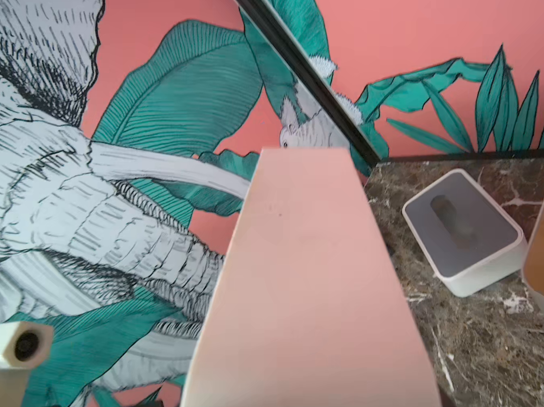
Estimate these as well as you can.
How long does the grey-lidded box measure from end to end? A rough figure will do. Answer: 19 centimetres
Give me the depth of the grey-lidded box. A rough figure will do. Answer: 40 centimetres
